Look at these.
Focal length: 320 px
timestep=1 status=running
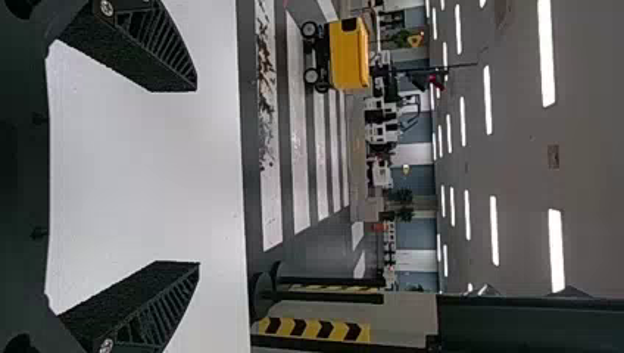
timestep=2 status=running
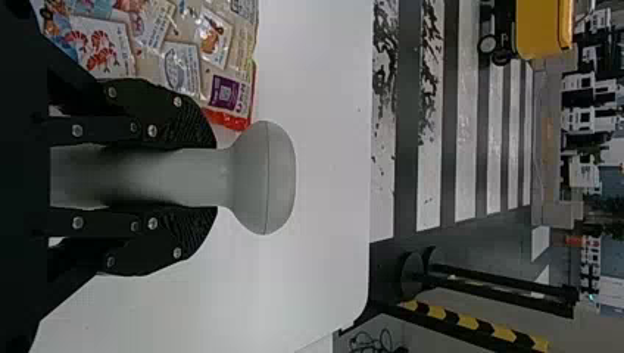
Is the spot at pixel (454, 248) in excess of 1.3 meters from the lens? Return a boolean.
true
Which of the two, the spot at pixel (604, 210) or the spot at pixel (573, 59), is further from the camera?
The more distant is the spot at pixel (604, 210).
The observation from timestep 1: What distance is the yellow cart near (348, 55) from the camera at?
I'd say 3.57 meters.
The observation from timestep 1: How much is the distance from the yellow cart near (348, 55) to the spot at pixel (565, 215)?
It comes to 2.87 meters.
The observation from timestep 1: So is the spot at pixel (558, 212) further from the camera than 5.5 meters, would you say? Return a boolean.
false
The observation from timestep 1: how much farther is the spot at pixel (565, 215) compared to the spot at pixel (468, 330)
That's about 1.98 meters.
